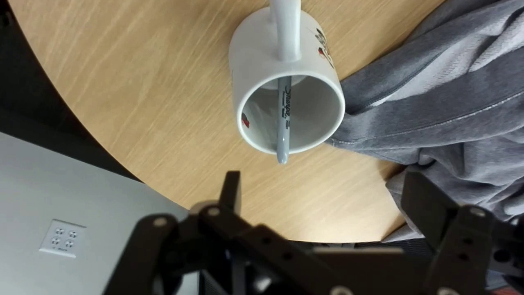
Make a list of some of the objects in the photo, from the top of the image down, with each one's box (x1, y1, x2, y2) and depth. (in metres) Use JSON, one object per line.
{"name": "gray cloth", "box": [328, 0, 524, 220], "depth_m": 0.335}
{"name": "white mug", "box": [229, 0, 345, 154], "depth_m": 0.206}
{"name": "gray marker", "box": [277, 76, 291, 164], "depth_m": 0.262}
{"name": "white wall outlet", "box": [39, 219, 86, 258], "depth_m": 1.159}

